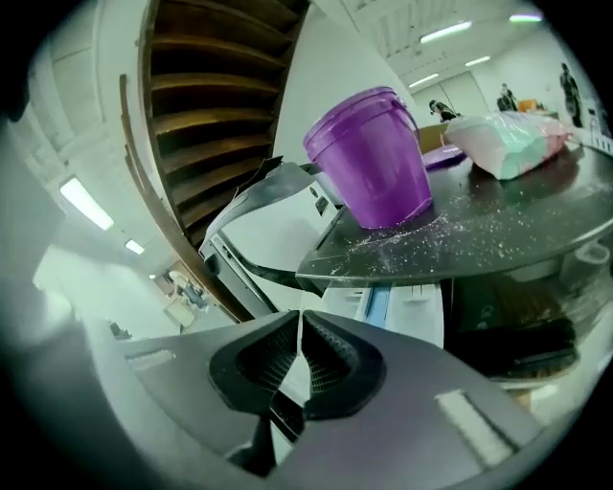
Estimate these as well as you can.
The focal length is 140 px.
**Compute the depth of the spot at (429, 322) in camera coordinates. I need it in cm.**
11.6 centimetres

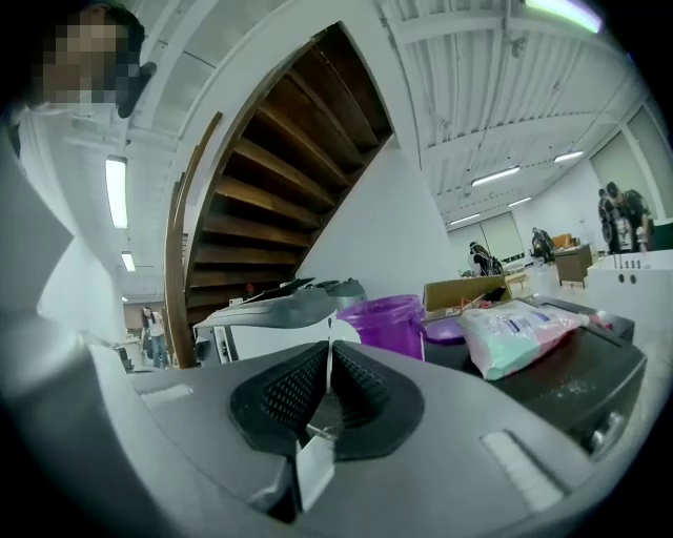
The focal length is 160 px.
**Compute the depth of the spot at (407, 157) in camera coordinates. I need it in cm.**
146.1 centimetres

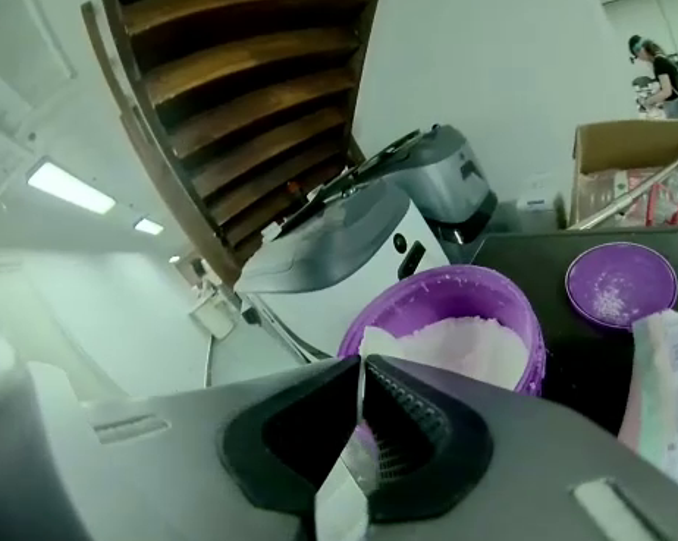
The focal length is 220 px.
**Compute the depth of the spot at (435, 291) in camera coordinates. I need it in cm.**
22.9 centimetres

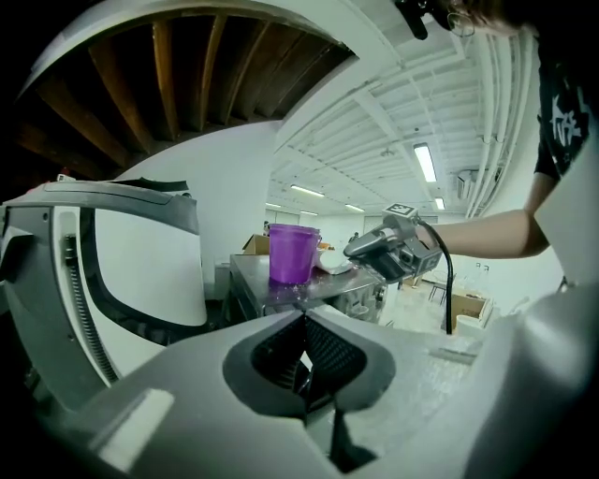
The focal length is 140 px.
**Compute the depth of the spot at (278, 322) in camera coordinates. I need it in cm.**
8.9 centimetres

